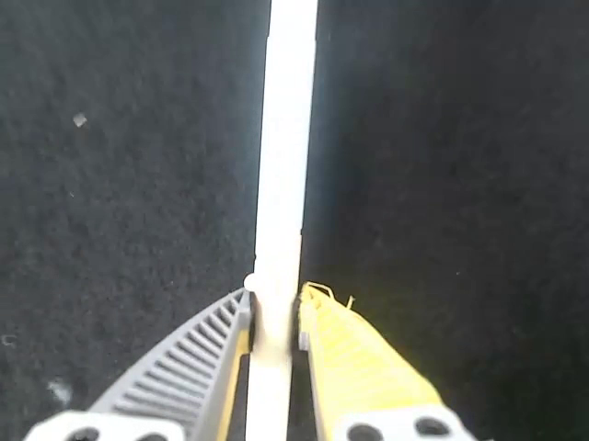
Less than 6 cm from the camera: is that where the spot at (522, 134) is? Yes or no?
no
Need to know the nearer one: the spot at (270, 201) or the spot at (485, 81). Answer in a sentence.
When the spot at (270, 201) and the spot at (485, 81) are compared by distance to the camera, the closer is the spot at (270, 201).
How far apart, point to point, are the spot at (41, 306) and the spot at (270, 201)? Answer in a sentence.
Taking depth into account, the spot at (41, 306) and the spot at (270, 201) are 9.0 cm apart.
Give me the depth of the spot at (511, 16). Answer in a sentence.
From where the picture was taken, the spot at (511, 16) is about 13.7 cm away.
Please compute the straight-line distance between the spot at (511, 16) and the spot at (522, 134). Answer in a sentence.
Measured in 3D, the distance from the spot at (511, 16) to the spot at (522, 134) is 3.8 cm.
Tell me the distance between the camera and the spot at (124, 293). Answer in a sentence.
The z-distance from the camera to the spot at (124, 293) is 14.4 cm.
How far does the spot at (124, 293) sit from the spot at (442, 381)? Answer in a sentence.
The actual distance between the spot at (442, 381) and the spot at (124, 293) is close to 11.4 cm.
